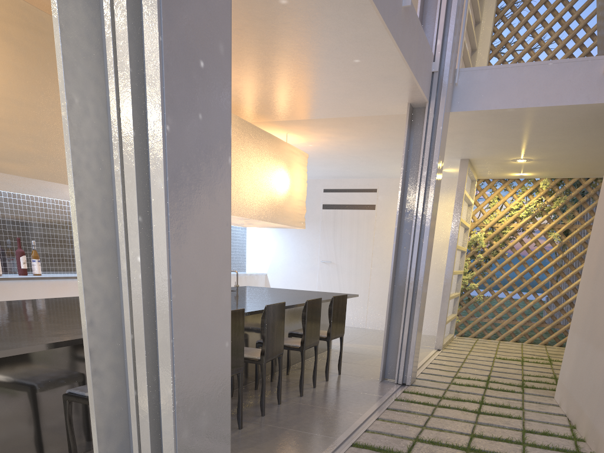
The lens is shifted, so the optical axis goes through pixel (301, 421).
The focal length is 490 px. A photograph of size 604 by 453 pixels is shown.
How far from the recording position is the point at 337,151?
10.1ft

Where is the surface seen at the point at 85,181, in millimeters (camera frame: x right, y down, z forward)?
(-290, -321, 649)

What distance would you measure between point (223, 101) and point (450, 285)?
2.96m

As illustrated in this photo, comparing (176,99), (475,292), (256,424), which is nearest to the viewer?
(176,99)

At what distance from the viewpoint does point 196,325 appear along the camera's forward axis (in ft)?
2.24

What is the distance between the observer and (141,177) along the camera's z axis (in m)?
0.60

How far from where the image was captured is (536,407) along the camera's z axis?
84.9 inches

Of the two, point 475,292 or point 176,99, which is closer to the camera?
point 176,99

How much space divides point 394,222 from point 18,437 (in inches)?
142

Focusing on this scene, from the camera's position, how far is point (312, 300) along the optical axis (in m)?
2.06

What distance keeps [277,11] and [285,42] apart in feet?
0.67

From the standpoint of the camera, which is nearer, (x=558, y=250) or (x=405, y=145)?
(x=405, y=145)

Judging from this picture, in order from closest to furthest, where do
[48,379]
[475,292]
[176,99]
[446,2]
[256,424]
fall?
1. [176,99]
2. [48,379]
3. [256,424]
4. [446,2]
5. [475,292]

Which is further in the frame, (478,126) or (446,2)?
(478,126)

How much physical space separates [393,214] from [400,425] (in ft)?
9.30

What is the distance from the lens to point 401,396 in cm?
223

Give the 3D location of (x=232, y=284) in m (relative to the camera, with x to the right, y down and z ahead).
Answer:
(-0.59, -1.16, 4.11)

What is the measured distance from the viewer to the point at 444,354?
3.31 metres

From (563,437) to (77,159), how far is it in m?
1.76

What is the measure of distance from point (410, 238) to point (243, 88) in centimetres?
95

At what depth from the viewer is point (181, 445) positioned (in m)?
0.70

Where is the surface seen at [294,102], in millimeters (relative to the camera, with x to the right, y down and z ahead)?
(-33, -1413, 2151)

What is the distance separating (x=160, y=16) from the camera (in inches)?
20.8
